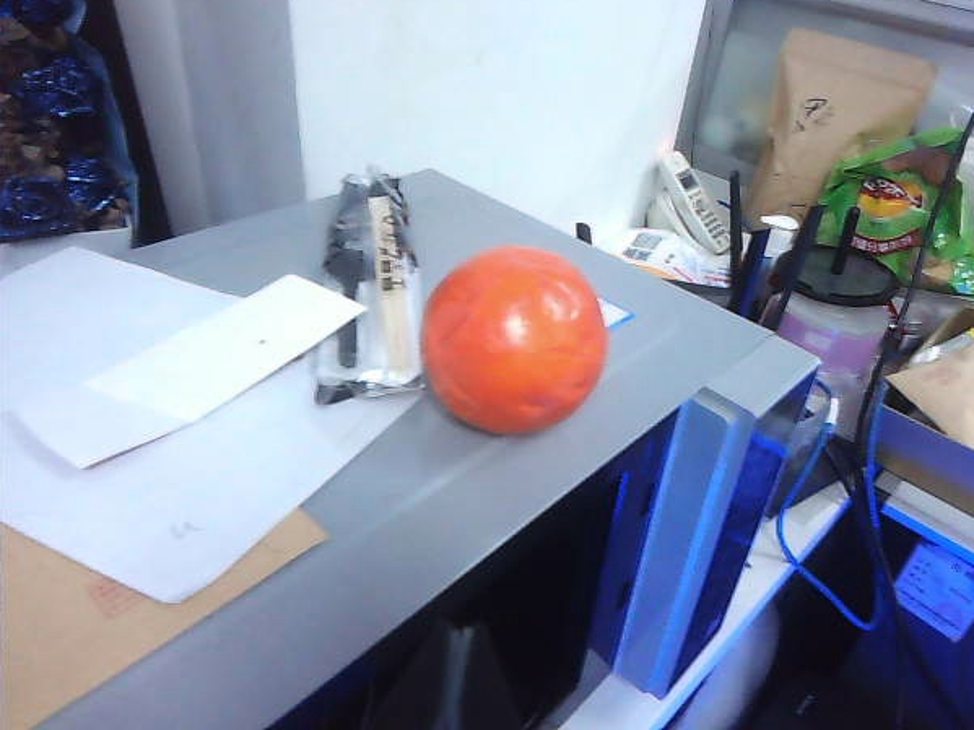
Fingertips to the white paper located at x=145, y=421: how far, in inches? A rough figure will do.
10

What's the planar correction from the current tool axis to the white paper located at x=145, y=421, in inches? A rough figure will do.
6 to the left, 4 down

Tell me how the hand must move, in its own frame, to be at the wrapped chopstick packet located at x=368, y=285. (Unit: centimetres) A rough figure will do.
8 to the left, 8 down, 28 forward

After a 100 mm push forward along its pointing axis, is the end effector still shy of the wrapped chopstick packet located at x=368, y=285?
Yes.

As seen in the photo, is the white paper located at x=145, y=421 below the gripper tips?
No.

